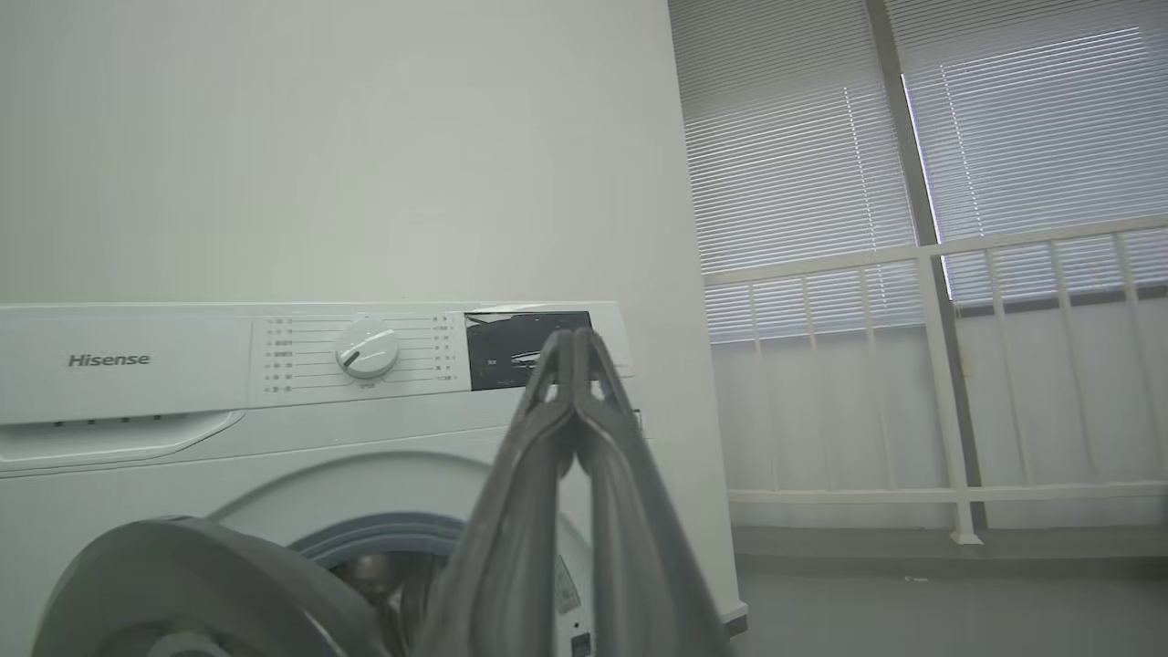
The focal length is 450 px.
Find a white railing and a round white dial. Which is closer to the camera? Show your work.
White railing: at (959, 494), depth ≈ 151.4 cm
Round white dial: at (367, 343), depth ≈ 43.3 cm
Depths: 43.3 < 151.4
Closer to the camera: round white dial
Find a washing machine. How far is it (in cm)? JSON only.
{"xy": [289, 421], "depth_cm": 39.8}
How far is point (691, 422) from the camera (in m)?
1.287
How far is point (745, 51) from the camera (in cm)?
173.1
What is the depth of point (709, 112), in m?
1.799
